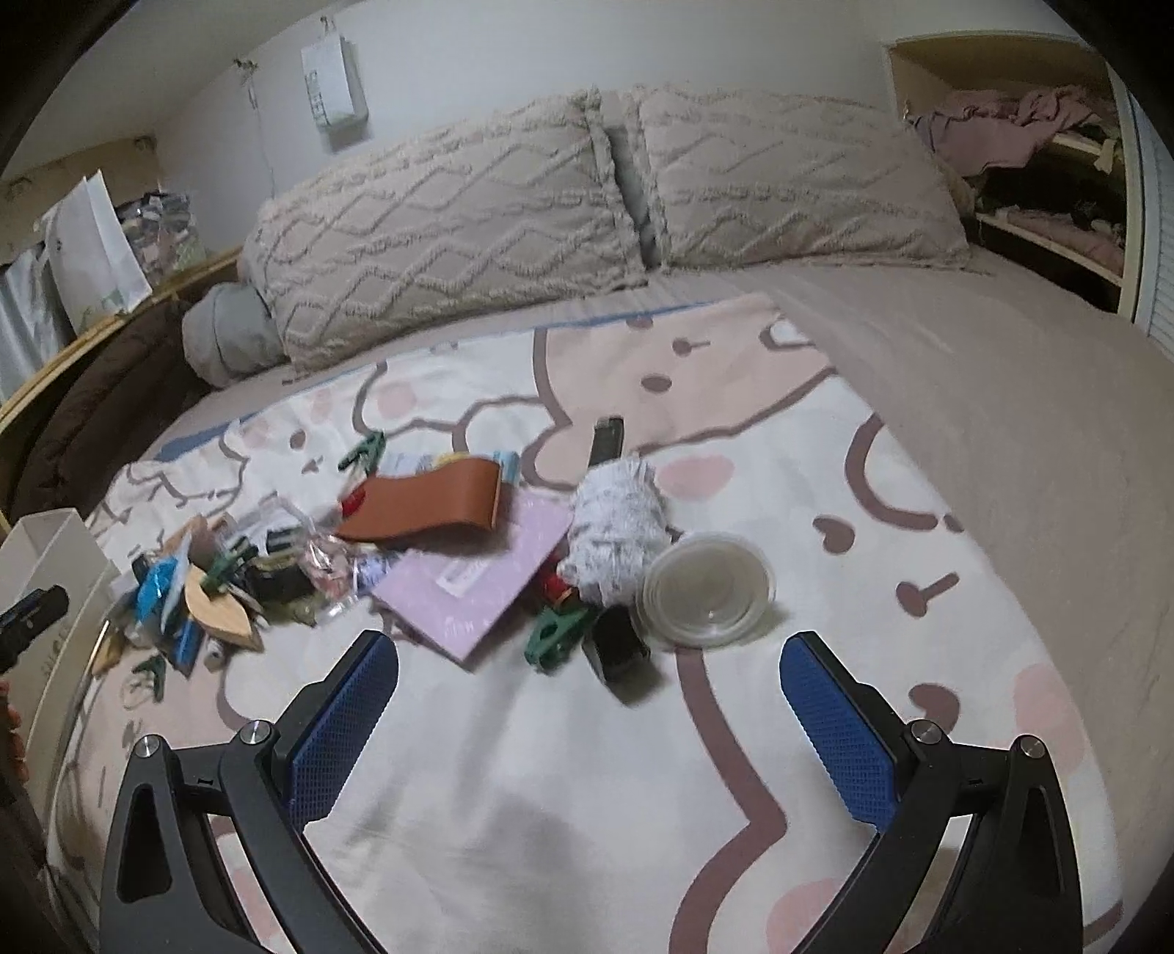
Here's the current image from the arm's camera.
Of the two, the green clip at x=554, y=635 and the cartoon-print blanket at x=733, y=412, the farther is the cartoon-print blanket.
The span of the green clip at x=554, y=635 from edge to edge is 2.0 cm.
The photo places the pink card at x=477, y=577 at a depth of 20.4 cm.
